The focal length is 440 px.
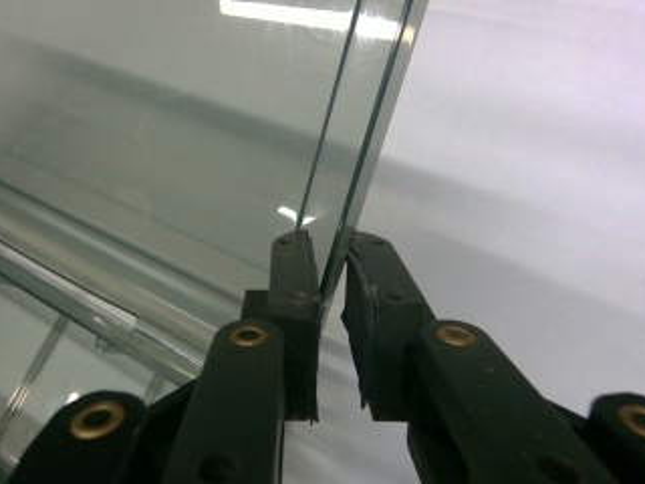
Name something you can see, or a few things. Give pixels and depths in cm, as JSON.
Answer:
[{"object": "lid", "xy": [115, 130], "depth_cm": 17.5}]

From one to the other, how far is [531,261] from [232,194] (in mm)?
102

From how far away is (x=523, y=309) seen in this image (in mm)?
137

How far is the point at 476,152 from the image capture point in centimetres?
15.4

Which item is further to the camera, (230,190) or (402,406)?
(230,190)

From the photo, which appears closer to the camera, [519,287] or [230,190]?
[519,287]

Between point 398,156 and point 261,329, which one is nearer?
point 261,329

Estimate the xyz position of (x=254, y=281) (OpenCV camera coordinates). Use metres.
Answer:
(-0.022, 0.013, 0.144)

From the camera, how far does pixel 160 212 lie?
16.5 centimetres

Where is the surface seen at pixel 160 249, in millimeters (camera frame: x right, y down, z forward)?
(-62, 3, 163)

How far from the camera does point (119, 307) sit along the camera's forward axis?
0.10 metres

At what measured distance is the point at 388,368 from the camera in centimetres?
7.7

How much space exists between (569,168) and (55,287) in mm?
157

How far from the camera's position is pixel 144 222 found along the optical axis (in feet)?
0.55

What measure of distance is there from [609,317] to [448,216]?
54 millimetres

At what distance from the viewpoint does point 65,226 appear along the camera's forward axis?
17.4 cm

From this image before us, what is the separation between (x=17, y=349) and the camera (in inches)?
6.34

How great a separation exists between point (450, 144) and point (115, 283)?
135mm
